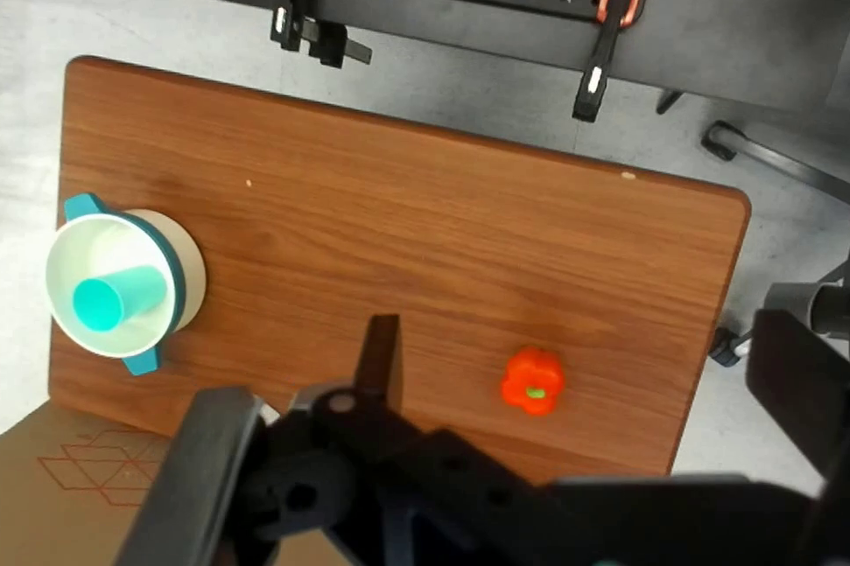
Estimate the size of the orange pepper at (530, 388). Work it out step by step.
Real span ≈ 4.9 cm
Endpoints: (523, 409), (543, 351)
Apparent span = √((543 − 523)² + (409 − 351)²) = 61 px
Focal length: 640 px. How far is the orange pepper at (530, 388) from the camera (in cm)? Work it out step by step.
Distance = focal length × real span ÷ apparent span = 640 × 4.9 ÷ 61 = 51.4 cm
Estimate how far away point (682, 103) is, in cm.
116.1
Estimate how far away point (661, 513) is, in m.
0.090
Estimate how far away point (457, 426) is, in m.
0.576
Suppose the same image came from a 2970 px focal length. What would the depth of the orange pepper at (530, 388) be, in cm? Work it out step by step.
Distance = focal length × real span ÷ apparent span = 2970 × 4.9 ÷ 61 = 238.6 cm
